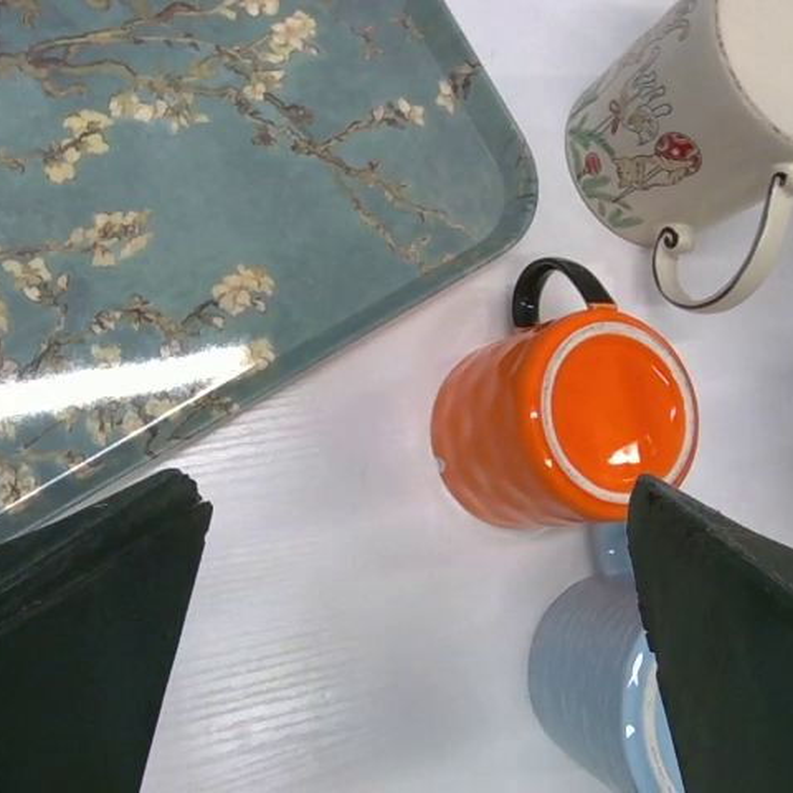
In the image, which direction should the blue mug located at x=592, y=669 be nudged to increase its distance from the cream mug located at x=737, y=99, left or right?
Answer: left
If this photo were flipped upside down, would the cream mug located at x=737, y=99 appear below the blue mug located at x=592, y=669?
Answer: yes
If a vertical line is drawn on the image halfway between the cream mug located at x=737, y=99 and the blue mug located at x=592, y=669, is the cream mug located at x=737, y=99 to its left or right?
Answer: right
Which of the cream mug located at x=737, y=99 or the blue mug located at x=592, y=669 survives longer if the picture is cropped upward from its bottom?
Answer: the cream mug
